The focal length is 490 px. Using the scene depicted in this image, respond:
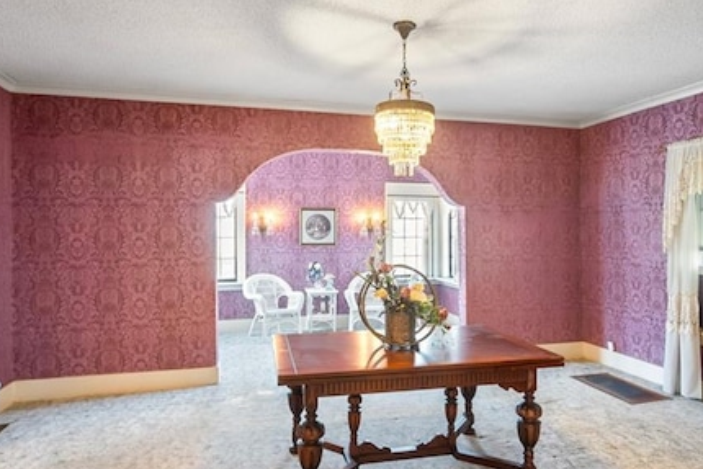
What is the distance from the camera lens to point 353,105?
4.79 m

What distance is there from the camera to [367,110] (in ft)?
16.1

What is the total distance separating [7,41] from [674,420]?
528 centimetres

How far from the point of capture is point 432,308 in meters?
2.73

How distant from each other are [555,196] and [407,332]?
3.46m

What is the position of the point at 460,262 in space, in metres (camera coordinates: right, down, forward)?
(1.20, 0.30, 5.37)

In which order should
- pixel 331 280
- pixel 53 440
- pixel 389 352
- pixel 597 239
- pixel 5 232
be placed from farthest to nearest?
pixel 331 280
pixel 597 239
pixel 5 232
pixel 53 440
pixel 389 352

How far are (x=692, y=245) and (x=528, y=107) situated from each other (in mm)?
1911

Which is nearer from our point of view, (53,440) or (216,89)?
(53,440)

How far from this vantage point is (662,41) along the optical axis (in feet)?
10.1

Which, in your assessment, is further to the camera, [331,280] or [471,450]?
[331,280]

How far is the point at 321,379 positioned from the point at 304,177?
568 centimetres

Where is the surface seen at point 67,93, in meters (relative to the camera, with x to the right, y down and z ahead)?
(-2.43, -1.21, 4.33)

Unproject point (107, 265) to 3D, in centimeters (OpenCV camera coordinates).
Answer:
(-214, 27, 442)

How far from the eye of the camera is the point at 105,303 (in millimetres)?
4418

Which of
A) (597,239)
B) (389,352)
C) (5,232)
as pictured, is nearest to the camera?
(389,352)

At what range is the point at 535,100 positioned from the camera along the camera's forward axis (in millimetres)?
4549

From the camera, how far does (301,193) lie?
7.74 meters

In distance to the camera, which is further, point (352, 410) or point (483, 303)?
point (483, 303)

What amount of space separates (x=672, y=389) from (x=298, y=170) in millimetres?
5554

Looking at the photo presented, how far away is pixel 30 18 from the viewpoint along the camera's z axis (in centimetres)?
285

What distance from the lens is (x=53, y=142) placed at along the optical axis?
4324mm

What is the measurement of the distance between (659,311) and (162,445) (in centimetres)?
431
